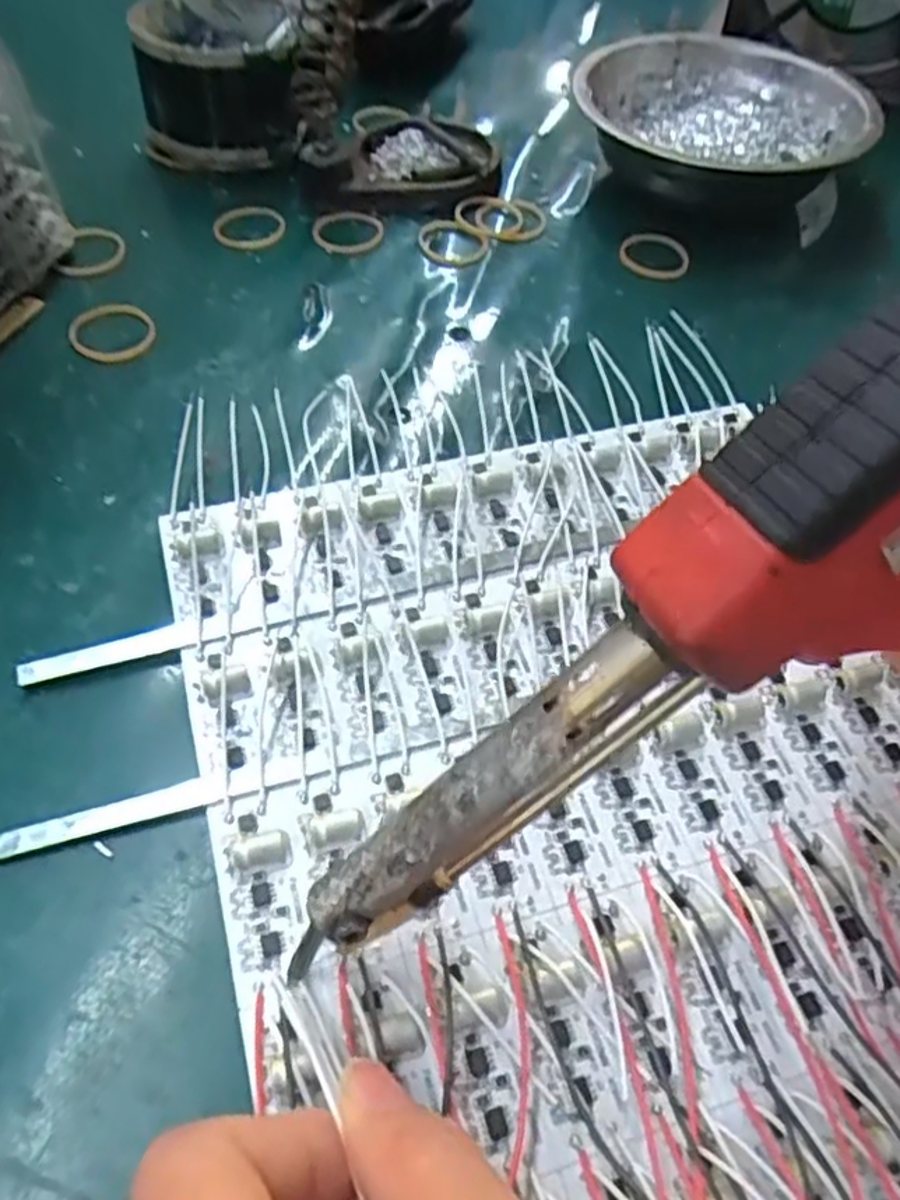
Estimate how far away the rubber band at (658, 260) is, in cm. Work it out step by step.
Opposite edges: (618, 257), (689, 257)
Physical size ≈ 3.0 cm
Size in pixels = 689 - 618 = 71 px
Focal length ≈ 860 px
Distance = focal length · physical size / size in pixels = 860 · 3.0 / 71 = 36.3 cm
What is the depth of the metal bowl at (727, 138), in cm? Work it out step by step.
Opposite edges: (573, 70), (858, 160)
Physical size ≈ 13.3 cm
Size in pixels = √((858 - 573)² + (160 - 70)²) = 299 px
Distance = focal length · physical size / size in pixels = 860 · 13.3 / 299 = 38.3 cm
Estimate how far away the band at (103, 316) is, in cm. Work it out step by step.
Opposite edges: (67, 334), (157, 334)
Physical size ≈ 3.3 cm
Size in pixels = 157 - 67 = 90 px
Distance = focal length · physical size / size in pixels = 860 · 3.3 / 90 = 31.5 cm
